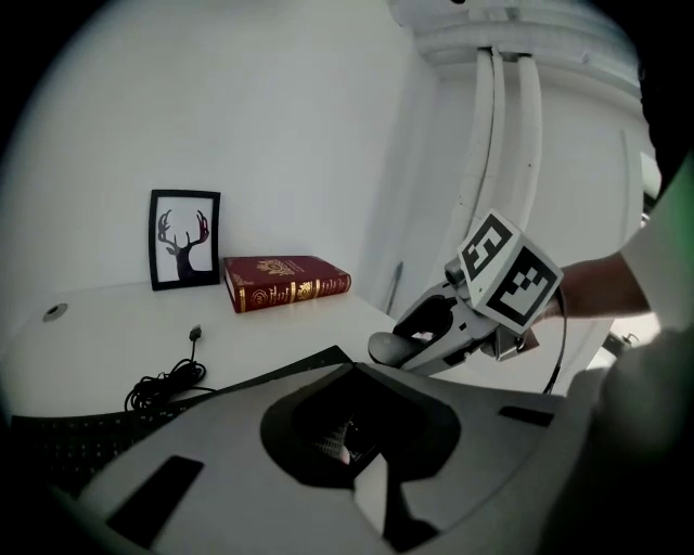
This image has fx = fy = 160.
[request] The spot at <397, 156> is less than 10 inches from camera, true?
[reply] No.
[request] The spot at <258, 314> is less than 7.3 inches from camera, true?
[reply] No.
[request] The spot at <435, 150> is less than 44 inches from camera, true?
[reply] Yes.
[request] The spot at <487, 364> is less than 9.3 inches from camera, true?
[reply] No.
